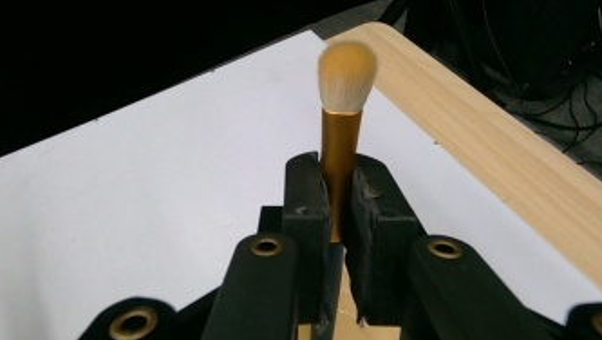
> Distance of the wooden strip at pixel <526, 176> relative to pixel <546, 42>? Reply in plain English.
The distance separating pixel <546, 42> and the wooden strip at pixel <526, 176> is roughly 1017 mm.
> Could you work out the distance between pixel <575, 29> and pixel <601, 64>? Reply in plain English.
The distance of pixel <575, 29> from pixel <601, 64> is about 276 mm.
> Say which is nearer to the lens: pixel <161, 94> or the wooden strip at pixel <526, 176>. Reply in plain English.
For pixel <161, 94> versus the wooden strip at pixel <526, 176>, closer to the camera is the wooden strip at pixel <526, 176>.
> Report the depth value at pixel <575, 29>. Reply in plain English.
The z-distance from the camera to pixel <575, 29> is 1067 mm.
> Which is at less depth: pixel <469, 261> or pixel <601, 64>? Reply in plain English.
Between pixel <469, 261> and pixel <601, 64>, the one that comes first in depth is pixel <469, 261>.
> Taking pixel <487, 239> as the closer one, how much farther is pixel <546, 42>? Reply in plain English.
Compared with pixel <487, 239>, pixel <546, 42> is farther from the lens by 846 mm.
